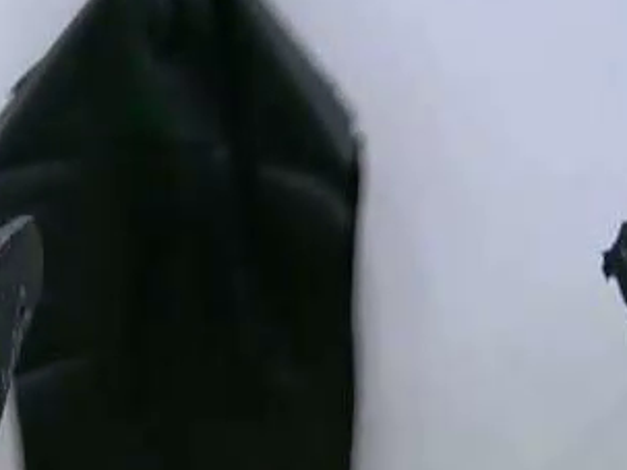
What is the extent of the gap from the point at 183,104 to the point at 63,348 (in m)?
0.173

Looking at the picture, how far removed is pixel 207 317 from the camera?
51.6 centimetres

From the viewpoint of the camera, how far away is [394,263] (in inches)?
21.33

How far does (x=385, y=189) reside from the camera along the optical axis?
529mm

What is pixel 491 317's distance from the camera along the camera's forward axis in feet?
1.801

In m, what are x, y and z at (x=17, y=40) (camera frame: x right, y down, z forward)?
(-0.235, -0.115, 0.511)

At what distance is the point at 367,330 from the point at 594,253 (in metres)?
0.179

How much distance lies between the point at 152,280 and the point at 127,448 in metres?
0.118

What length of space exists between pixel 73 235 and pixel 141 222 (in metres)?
0.052

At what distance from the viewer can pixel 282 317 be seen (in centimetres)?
48.9

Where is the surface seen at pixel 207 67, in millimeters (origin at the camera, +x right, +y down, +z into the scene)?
(-78, -92, 486)

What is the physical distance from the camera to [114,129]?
49.0 centimetres

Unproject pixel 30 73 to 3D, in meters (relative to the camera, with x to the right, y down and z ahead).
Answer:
(-0.217, -0.092, 0.494)

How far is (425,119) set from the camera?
518 millimetres

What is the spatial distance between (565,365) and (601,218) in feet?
0.303

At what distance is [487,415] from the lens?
0.566m

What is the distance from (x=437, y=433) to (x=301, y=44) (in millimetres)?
270

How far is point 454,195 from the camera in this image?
20.84 inches
